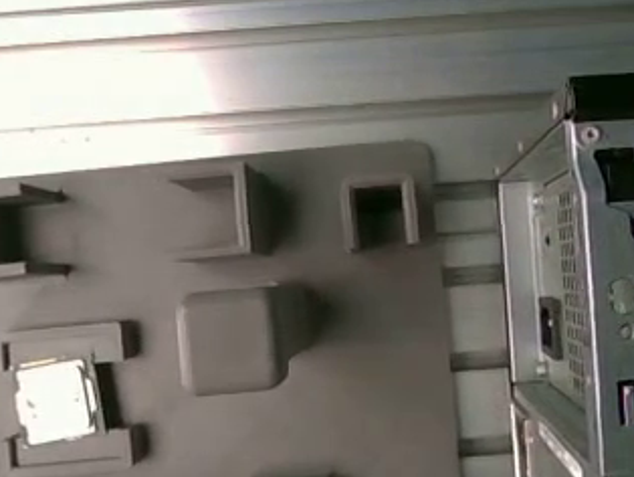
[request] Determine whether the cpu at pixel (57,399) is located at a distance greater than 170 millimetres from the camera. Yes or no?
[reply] yes
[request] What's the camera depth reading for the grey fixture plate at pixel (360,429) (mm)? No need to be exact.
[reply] 363 millimetres
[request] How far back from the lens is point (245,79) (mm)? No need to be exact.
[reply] 381 millimetres
